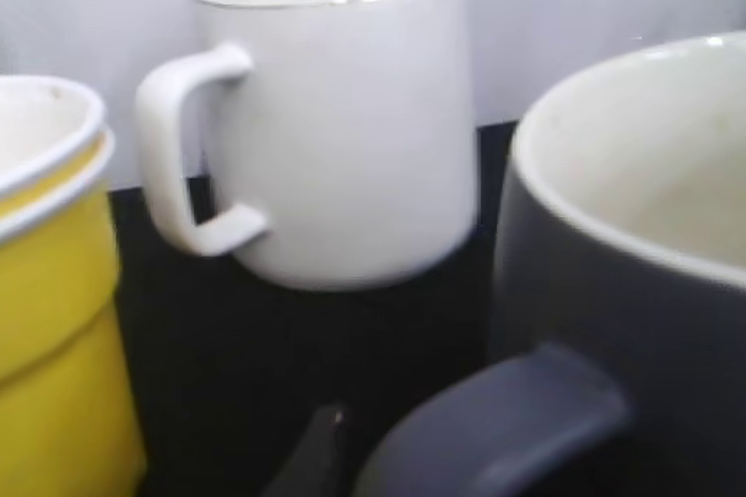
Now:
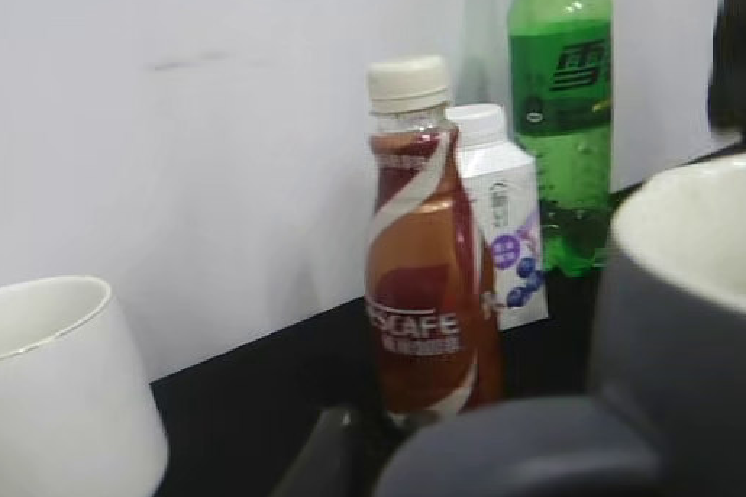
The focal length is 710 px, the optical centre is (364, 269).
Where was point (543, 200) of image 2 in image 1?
out of view
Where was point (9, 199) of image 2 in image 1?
out of view
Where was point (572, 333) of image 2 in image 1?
out of view
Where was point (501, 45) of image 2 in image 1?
out of view
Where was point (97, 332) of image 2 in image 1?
[436, 4]
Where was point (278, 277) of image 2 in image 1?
[623, 26]
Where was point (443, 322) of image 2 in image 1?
out of view
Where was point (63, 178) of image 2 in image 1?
out of view
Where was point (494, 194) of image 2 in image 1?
out of view
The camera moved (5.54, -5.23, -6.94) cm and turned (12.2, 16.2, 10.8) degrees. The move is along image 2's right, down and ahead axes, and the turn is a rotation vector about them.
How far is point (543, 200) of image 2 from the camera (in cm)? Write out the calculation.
Same point in image 1: out of view, so can't triangulate
Depth by eye ≈ 43.6 cm
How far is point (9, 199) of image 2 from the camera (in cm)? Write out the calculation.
Same point in image 1: out of view, so can't triangulate
Depth by eye ≈ 33.7 cm
